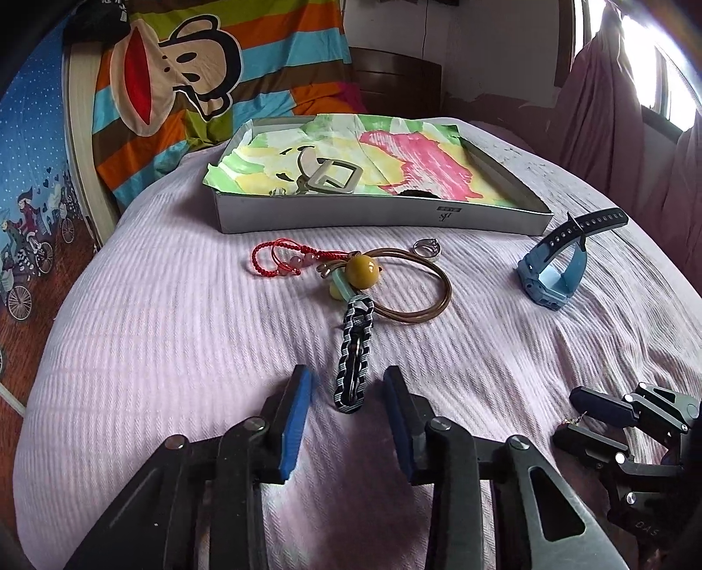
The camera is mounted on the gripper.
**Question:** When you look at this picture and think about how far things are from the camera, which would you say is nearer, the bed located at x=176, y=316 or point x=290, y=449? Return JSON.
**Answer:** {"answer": "point x=290, y=449"}

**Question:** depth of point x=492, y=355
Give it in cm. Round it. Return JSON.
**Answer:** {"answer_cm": 13}

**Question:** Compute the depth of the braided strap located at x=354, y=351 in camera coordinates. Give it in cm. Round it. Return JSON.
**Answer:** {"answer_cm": 12}

